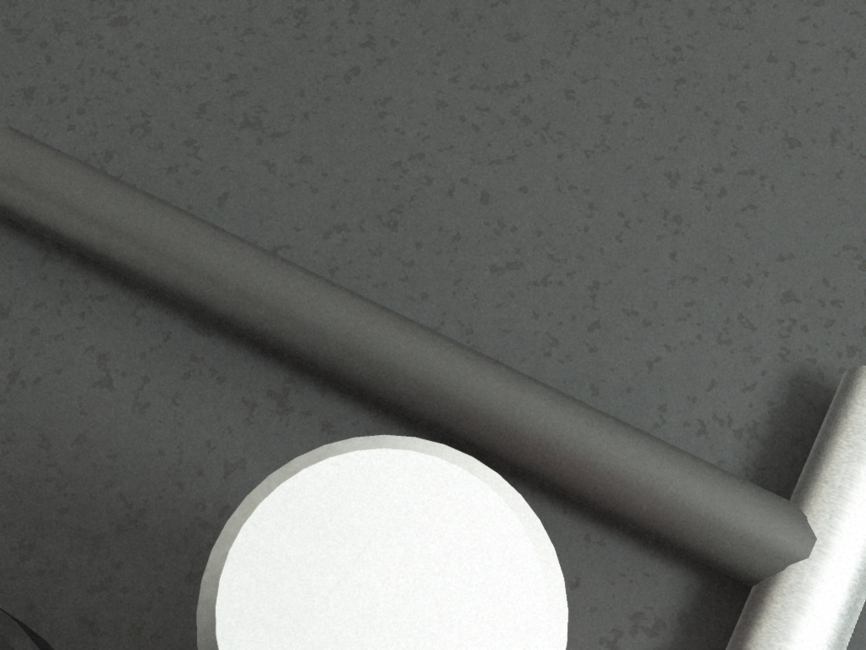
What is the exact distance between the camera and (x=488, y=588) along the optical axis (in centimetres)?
22.9

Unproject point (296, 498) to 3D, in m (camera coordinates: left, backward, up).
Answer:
(0.025, -0.235, -0.031)

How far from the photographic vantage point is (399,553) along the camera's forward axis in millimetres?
231

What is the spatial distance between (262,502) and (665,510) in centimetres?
13.6

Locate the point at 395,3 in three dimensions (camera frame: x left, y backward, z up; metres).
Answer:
(0.012, -0.428, 0.106)

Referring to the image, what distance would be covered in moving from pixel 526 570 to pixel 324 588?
0.036 meters

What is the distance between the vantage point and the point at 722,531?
1.092 ft

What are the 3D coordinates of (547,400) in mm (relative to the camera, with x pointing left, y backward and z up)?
(-31, -347, -20)

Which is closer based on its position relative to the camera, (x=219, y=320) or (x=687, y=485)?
(x=687, y=485)

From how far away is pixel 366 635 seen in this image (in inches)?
8.88

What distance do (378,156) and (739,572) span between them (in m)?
0.166

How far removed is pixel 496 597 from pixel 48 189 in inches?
8.15

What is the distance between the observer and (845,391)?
0.353 metres

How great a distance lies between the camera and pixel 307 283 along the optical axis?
1.183ft

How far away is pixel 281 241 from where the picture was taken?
0.393 metres

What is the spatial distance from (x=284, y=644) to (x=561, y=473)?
13.3 centimetres

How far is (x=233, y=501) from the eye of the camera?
0.361 metres

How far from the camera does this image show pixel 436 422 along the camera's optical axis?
0.353m

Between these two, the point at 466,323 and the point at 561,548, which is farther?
the point at 466,323

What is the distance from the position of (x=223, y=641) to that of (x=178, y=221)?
0.170m
